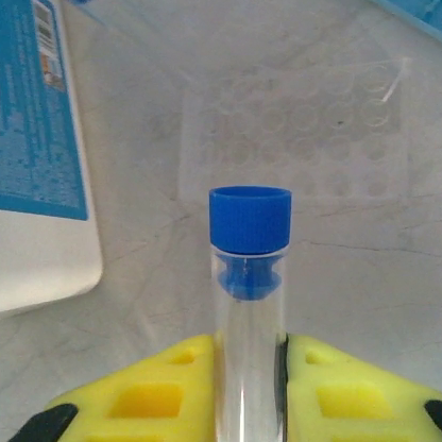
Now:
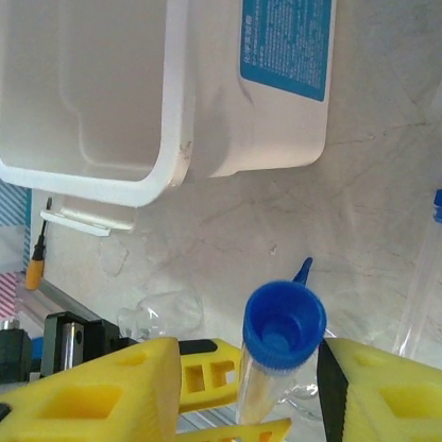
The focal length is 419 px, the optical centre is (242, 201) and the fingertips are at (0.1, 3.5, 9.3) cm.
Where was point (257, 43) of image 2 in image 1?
out of view
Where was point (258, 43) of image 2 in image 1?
out of view
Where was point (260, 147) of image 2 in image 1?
[9, 279]
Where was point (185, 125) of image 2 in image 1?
out of view
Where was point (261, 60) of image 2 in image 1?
out of view
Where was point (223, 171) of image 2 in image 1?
out of view
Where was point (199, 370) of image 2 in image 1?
out of view
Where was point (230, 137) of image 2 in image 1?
out of view
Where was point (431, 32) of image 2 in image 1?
[169, 137]
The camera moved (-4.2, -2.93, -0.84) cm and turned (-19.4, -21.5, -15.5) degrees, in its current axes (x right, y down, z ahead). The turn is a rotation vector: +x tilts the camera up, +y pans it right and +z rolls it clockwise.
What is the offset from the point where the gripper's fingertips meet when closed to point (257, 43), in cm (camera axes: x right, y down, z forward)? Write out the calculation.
In image 1: out of view, so can't triangulate
Estimated depth ≈ 23.9 cm
Right of the camera = (x - centre x) * depth / focal length = (257 - 242) * 23.9 / 419 = 0.9 cm
Down from the camera = (y - centre y) * depth / focal length = (43 - 201) * 23.9 / 419 = -9.0 cm
Offset = (right, down, depth) - fingertips = (0.9, -9.0, 23.9) - (0.1, 3.5, 9.3) = (0.8, -12.5, 14.6) cm
Between the fingers? no
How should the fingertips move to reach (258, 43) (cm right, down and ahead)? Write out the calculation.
In image 1: out of view, so can't triangulate
Estimated depth ≈ 23.9 cm
Right of the camera = (x - centre x) * depth / focal length = (258 - 242) * 23.9 / 419 = 0.9 cm
Down from the camera = (y - centre y) * depth / focal length = (43 - 201) * 23.9 / 419 = -9.0 cm
Offset = (right, down, depth) - fingertips = (0.9, -9.0, 23.9) - (0.1, 3.5, 9.3) = (0.8, -12.5, 14.6) cm
Between the fingers? no
